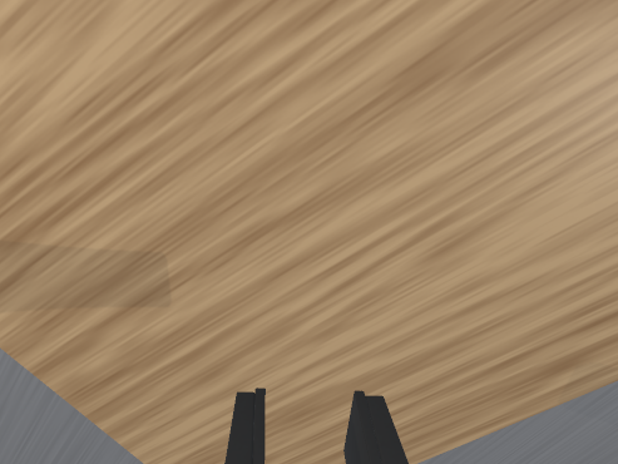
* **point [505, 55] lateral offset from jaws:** 47mm to the right
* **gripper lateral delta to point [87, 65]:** 51mm to the left
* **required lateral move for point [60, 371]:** left
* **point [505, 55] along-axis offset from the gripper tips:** 55mm
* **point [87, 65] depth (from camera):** 108mm
